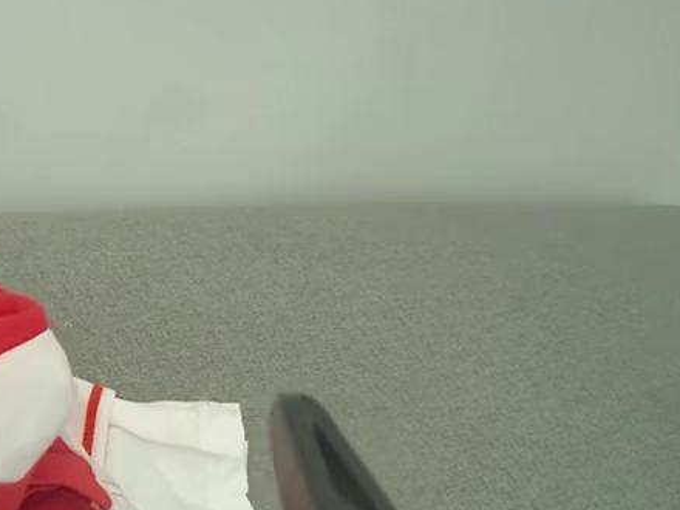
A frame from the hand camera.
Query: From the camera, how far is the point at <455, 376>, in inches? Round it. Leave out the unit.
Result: 15
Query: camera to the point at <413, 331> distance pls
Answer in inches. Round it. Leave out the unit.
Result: 15
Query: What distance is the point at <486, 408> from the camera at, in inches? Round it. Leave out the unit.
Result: 14
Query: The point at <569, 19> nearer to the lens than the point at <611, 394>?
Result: no
